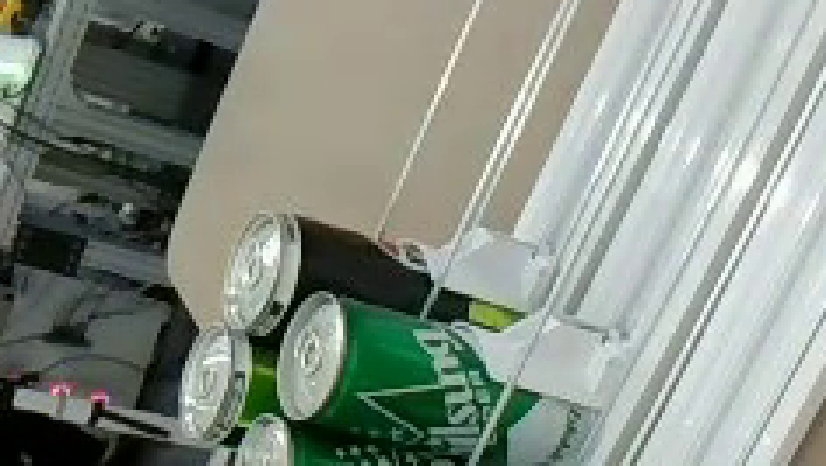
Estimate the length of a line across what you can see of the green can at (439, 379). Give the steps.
Physical size ≈ 5.0 cm
Edges: (421, 449), (453, 327)
Apparent size = √((453 − 421)² + (449 − 327)²) = 126 px
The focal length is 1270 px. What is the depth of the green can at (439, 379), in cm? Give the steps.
Depth = focal length × physical size ÷ apparent size = 1270 × 5.0 ÷ 126 = 50.4 cm
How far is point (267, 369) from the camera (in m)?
0.55
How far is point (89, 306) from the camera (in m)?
3.44
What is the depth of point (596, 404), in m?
0.54
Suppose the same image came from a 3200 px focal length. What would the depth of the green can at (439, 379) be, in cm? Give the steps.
Depth = focal length × physical size ÷ apparent size = 3200 × 5.0 ÷ 126 = 127.0 cm
